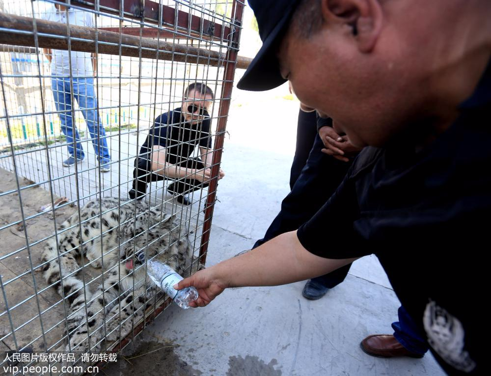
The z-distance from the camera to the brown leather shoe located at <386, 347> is 1.398 m.
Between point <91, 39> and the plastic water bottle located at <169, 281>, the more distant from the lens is the plastic water bottle located at <169, 281>.
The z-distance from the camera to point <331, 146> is 1.333 m.
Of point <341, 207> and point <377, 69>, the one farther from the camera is point <341, 207>.
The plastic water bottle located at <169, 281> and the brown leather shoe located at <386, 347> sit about 0.877 m from each other.
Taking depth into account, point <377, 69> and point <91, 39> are 0.673 m apart.
